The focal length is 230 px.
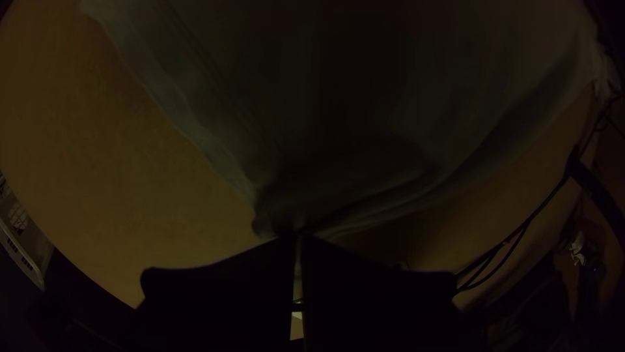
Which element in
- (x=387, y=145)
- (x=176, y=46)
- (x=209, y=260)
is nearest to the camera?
(x=176, y=46)

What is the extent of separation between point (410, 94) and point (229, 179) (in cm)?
8.4

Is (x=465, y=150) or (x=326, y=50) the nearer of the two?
(x=326, y=50)

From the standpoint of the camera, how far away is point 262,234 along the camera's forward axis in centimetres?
11.9

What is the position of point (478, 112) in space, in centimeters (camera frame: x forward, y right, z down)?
(7.9, 8.6, -3.2)

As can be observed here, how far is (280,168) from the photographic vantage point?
92 mm

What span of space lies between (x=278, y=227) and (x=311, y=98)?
0.059 metres

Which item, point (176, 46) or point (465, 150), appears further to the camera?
point (465, 150)

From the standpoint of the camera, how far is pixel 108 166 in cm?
9.1

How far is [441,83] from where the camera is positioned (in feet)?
0.239

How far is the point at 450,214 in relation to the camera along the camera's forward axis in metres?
0.128

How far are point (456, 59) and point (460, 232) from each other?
0.134 meters

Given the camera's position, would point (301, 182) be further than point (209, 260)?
No

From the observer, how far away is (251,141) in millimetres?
85

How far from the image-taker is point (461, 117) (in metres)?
0.081

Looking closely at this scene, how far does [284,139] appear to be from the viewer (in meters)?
0.086

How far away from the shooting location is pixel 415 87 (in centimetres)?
7.5

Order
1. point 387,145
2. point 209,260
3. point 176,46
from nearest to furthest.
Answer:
point 176,46, point 387,145, point 209,260

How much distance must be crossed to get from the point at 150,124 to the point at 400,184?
0.383 feet

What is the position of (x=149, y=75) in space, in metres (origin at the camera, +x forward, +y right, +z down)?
(0.070, -0.061, -0.042)

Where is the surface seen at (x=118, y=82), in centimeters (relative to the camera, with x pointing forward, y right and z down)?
(6.9, -8.1, -4.3)

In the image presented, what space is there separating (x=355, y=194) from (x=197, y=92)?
7.7cm
